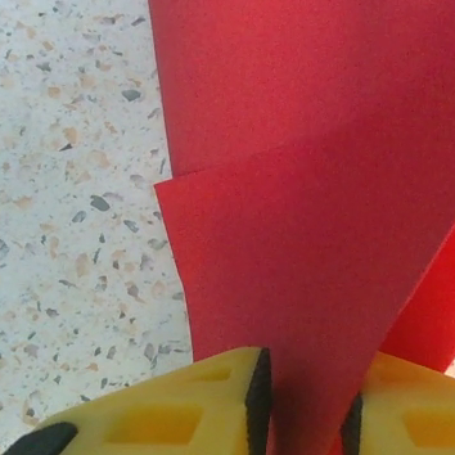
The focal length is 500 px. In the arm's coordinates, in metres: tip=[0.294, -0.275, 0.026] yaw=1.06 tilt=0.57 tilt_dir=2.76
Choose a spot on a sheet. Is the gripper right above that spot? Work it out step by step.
Sheet: pixel (374, 75)
Where the gripper would land: (303, 373)
Offset right in the image ≈ 0.014 m
Offset up in the image ≈ 0.057 m
Image right, in the arm's axes = (cos(yaw), sin(yaw)) = (cos(1.06), sin(1.06)) = (0.489, 0.872)
Image up, in the arm's axes = (-sin(yaw), cos(yaw)) = (-0.872, 0.489)
Move = offset right × image right + offset up × image up = 0.014 × (0.489, 0.872) + 0.057 × (-0.872, 0.489) = (-0.043, 0.040) m
Goal = tip + move = (0.294, -0.275) + (-0.043, 0.040) = (0.251, -0.235) m
Length of the move = √((-0.043)² + 0.040²) = 0.059 m
Lined up (within 0.02 m)? 0.059 ≥ 0.02, so no
